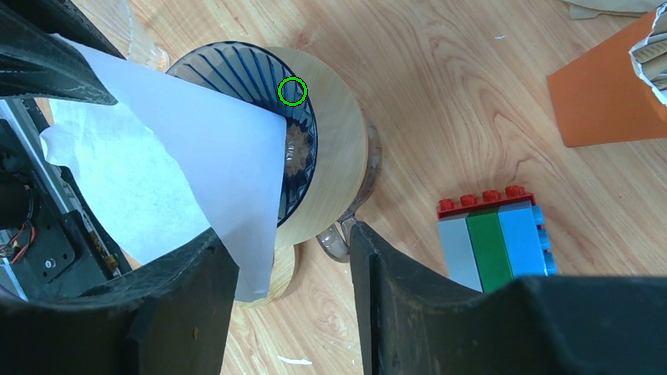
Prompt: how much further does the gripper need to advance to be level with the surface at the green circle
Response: 53 mm

